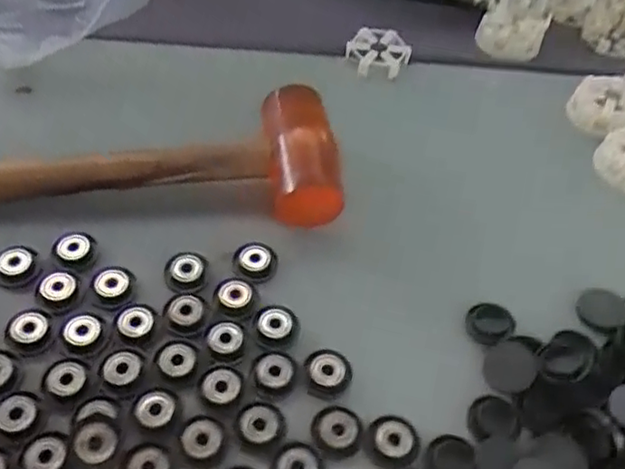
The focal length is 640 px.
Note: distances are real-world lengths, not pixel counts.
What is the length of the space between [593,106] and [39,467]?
1.712ft

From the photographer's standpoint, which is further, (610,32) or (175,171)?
(610,32)

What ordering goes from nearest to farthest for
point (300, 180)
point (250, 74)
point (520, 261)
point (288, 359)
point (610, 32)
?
1. point (288, 359)
2. point (300, 180)
3. point (250, 74)
4. point (610, 32)
5. point (520, 261)

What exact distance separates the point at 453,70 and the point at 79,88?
0.393 metres

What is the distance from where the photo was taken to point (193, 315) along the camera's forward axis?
0.430 m

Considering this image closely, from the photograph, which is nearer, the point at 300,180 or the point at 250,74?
the point at 300,180

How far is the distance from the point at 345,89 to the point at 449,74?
10.5cm

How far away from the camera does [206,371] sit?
16.07 inches

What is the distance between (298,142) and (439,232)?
40.6 cm

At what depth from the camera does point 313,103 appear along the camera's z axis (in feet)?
1.668

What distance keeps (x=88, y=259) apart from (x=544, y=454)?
330 mm

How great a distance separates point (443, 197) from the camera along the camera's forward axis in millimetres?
805

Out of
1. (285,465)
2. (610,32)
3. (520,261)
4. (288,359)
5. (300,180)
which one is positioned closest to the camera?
(285,465)

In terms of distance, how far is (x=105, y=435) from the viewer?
0.365 meters

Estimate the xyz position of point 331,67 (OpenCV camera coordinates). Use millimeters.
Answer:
(18, -164, 633)

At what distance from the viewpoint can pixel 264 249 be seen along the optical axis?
18.47 inches

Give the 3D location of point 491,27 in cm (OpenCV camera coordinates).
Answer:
(18.1, -20.9, 65.6)

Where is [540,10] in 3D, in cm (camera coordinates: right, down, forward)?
(23.1, -22.7, 66.0)

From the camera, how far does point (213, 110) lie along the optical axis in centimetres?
59.2

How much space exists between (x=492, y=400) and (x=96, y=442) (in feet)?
0.804

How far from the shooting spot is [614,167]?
554 mm

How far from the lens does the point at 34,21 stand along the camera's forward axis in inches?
24.49

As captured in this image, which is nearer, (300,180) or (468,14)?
(300,180)
